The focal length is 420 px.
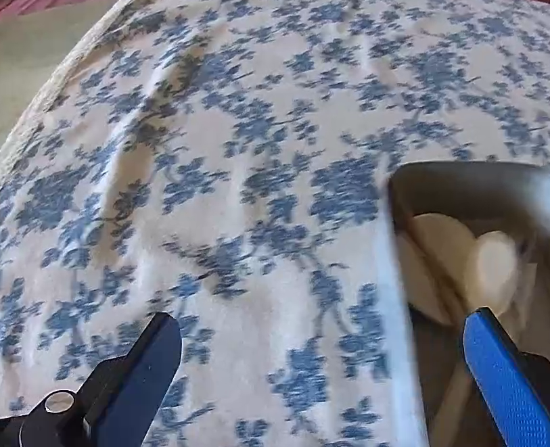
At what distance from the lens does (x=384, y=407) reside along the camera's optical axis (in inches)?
7.64

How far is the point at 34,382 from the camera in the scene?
0.686 feet

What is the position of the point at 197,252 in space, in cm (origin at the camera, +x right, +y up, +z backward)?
(-4.9, -1.9, -26.3)

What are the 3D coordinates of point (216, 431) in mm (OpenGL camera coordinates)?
(-32, -106, -193)

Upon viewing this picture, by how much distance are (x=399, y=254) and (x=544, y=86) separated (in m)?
0.323

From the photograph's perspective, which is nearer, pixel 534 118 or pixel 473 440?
pixel 473 440

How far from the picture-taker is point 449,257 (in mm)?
217

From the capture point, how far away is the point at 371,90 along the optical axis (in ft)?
1.183

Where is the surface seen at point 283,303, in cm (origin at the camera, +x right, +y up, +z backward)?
(0.4, -4.6, -23.7)

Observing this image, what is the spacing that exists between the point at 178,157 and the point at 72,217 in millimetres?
96

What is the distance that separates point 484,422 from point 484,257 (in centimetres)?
8.9

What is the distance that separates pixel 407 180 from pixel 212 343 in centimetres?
14.3

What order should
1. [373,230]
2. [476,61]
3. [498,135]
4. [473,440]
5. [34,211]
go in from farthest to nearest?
[476,61] → [498,135] → [34,211] → [373,230] → [473,440]

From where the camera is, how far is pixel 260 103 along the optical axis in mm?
355

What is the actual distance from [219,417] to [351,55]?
0.365 meters

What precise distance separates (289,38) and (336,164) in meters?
0.213

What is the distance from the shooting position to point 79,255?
265 millimetres

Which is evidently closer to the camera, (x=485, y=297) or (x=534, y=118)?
(x=485, y=297)

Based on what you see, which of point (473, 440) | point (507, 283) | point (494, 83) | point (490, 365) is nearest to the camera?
point (490, 365)

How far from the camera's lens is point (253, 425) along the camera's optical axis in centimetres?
19.4

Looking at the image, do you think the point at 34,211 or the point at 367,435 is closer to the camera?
the point at 367,435

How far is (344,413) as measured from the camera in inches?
7.65

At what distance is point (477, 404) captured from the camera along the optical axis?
17.7cm
